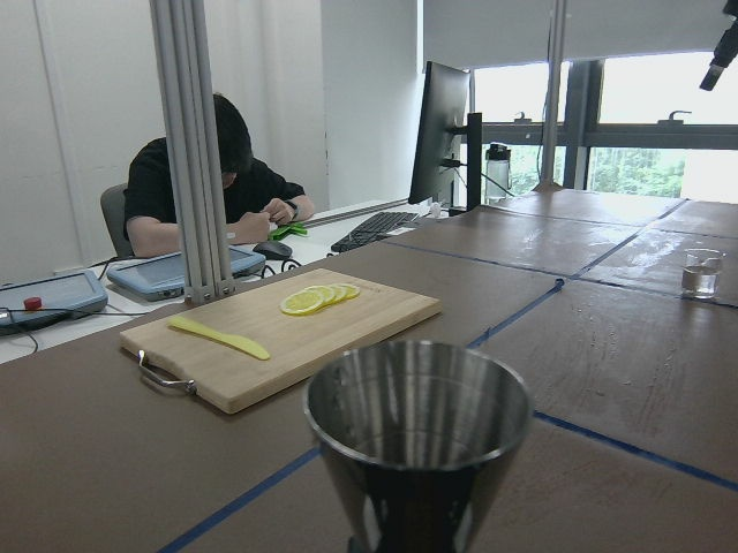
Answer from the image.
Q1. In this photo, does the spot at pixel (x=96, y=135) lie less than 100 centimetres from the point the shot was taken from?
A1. No.

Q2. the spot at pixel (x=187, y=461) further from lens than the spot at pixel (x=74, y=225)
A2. No.

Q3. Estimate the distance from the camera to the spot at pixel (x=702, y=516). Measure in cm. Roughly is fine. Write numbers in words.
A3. Thirty-six centimetres.

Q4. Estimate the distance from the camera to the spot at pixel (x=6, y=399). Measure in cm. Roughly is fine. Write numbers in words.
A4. Fifty-three centimetres.

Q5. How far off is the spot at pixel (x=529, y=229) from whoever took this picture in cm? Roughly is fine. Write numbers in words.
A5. One hundred fifteen centimetres.

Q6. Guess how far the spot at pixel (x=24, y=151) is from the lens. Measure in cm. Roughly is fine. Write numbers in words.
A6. Two hundred twenty-five centimetres.

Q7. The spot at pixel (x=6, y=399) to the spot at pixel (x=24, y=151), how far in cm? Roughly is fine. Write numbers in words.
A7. Two hundred thirteen centimetres.

